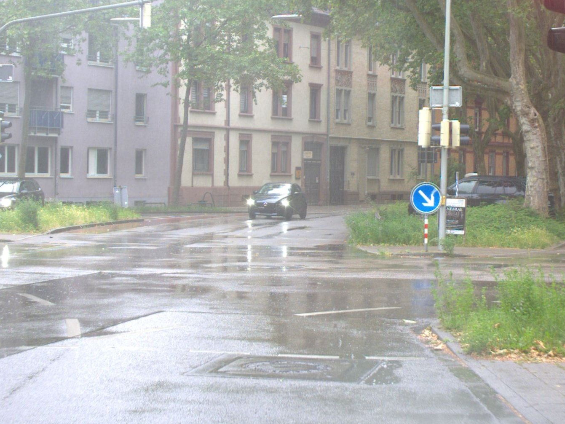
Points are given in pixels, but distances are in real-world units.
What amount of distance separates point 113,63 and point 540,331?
195ft

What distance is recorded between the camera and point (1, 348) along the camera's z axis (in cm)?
3262

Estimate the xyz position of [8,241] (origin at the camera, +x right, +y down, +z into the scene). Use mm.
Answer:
(-6057, 640, 31838)

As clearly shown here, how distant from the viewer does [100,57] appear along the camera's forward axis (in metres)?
69.5

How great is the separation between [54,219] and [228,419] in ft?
98.5

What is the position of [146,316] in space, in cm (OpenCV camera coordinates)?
(-139, 106, 1482)

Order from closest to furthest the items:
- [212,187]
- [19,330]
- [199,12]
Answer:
[19,330] < [199,12] < [212,187]

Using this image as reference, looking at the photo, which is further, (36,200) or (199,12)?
(199,12)

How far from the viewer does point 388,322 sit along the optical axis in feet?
100.0

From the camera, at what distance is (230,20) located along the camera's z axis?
6744 centimetres

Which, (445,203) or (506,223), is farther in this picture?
(506,223)

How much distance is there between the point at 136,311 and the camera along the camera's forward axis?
15.0 meters

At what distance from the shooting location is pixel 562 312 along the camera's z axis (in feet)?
43.7

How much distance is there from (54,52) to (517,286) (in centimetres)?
4336

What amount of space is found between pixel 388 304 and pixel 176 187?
1800 inches

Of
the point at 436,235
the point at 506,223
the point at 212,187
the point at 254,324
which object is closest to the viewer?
the point at 254,324

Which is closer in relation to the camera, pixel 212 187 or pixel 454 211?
pixel 454 211

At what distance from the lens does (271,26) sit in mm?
69380

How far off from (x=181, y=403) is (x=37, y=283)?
24.0 metres

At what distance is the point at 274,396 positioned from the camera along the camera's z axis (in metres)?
9.76

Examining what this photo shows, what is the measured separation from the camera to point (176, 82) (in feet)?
222

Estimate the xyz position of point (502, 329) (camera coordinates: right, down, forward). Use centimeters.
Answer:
(187, 100, 1230)

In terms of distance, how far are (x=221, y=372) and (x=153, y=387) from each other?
0.91m
